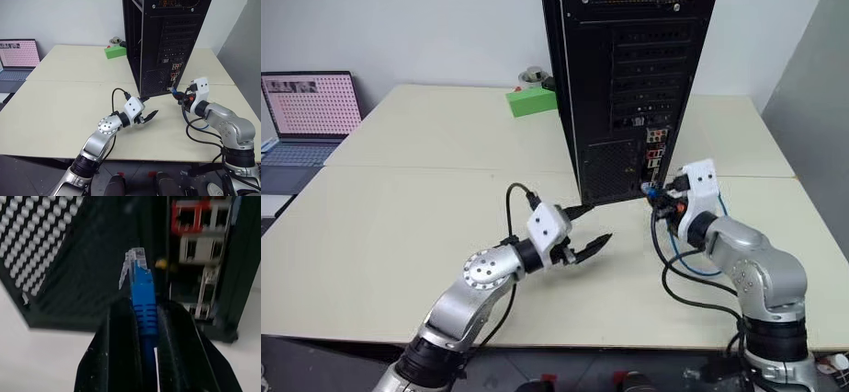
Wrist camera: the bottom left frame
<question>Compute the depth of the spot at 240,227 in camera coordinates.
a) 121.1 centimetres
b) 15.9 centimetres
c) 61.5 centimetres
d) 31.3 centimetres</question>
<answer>b</answer>
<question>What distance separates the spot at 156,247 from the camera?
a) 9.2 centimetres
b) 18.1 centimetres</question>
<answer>b</answer>
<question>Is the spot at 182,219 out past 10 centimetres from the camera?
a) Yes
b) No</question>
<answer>a</answer>
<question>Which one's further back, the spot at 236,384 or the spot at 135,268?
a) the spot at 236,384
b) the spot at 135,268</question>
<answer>b</answer>
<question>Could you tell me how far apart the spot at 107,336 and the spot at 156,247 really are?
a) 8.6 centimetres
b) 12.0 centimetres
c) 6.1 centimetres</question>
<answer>b</answer>
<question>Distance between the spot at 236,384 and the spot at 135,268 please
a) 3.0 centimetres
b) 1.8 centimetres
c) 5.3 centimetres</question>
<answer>c</answer>
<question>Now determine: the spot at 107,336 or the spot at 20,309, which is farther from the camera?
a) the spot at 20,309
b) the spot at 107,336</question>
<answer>a</answer>
